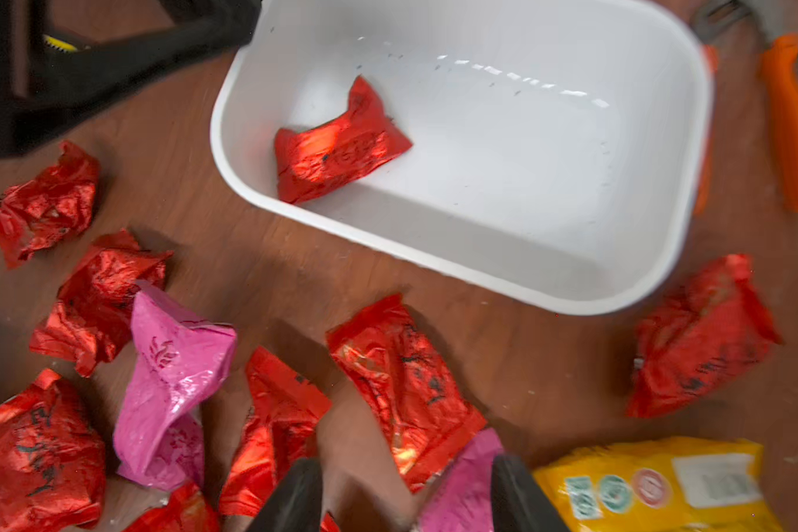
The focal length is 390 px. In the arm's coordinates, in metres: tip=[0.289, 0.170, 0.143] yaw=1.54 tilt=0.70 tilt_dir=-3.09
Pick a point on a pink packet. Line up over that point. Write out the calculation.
Pink packet: pixel (457, 520)
Spot straight below the gripper: (427, 412)
Error right in the image: about 0.015 m
Error up in the image: about -0.045 m
Image right, in the arm's axes = (cos(yaw), sin(yaw)) = (cos(1.54), sin(1.54)) = (0.031, 1.000)
Image up, in the arm's axes = (-sin(yaw), cos(yaw)) = (-1.000, 0.031)
Move = error right * image right + error up * image up = 0.015 * (0.031, 1.000) + (-0.045) * (-1.000, 0.031) = (0.045, 0.014) m
Goal = tip + move = (0.289, 0.170) + (0.045, 0.014) = (0.334, 0.184) m
Length of the move = sqrt(0.045^2 + 0.014^2) = 0.047 m
Lined up to begin with (within 0.02 m)? 0.047 >= 0.02, so no
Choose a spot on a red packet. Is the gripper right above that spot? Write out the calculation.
Red packet: pixel (700, 332)
Spot straight below the gripper: (427, 412)
Error right in the image: about 0.145 m
Error up in the image: about 0.040 m
Image right, in the arm's axes = (cos(yaw), sin(yaw)) = (cos(1.54), sin(1.54)) = (0.031, 1.000)
Image up, in the arm's axes = (-sin(yaw), cos(yaw)) = (-1.000, 0.031)
Move = error right * image right + error up * image up = 0.145 * (0.031, 1.000) + 0.040 * (-1.000, 0.031) = (-0.036, 0.146) m
Goal = tip + move = (0.289, 0.170) + (-0.036, 0.146) = (0.253, 0.316) m
Length of the move = sqrt((-0.036)^2 + 0.146^2) = 0.150 m
Lined up (within 0.02 m)? 0.150 >= 0.02, so no
